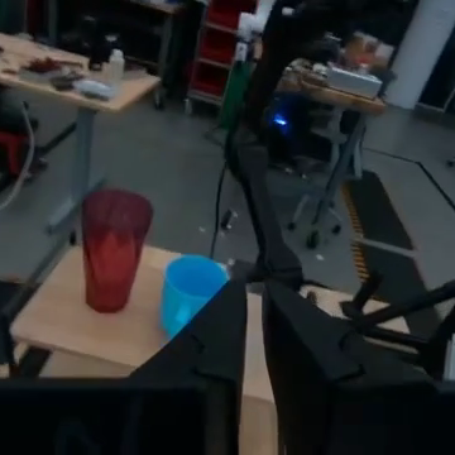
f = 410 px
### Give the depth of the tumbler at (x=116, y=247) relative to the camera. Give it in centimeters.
Approximately 51 cm.

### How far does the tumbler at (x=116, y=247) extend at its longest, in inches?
It's about 7 in long.

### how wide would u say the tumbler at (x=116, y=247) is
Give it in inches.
Probably around 3 in.

